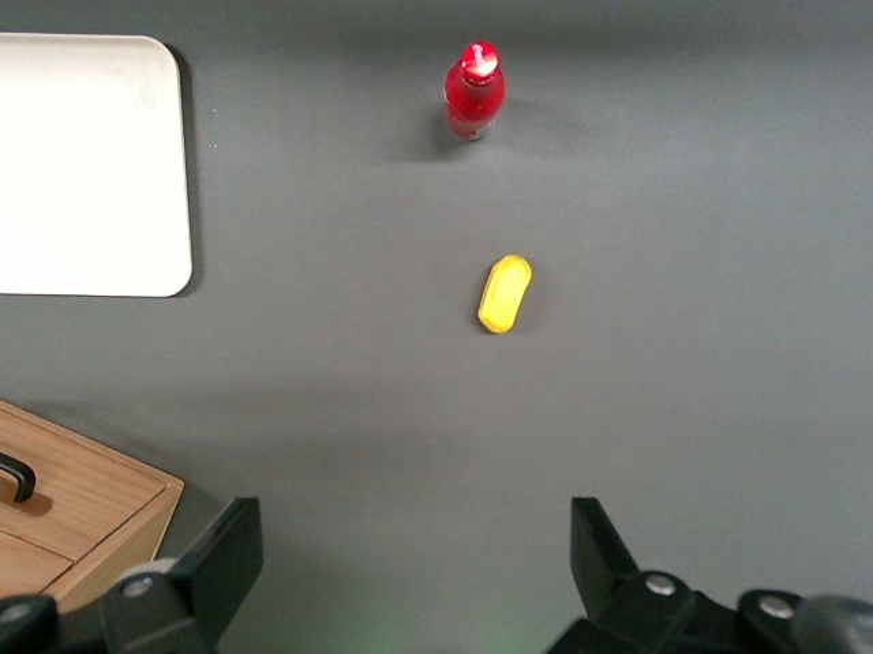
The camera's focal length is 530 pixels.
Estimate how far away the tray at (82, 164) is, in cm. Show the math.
Actual span ≈ 26.8 cm
Edge pixels: (96, 36), (96, 296)
Apparent span = 296 - 36 = 260 px
Depth = focal length × actual span / apparent span = 530 × 26.8 / 260 = 54.6 cm
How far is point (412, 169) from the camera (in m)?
0.554
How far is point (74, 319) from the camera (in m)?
0.583
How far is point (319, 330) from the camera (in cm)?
58.6
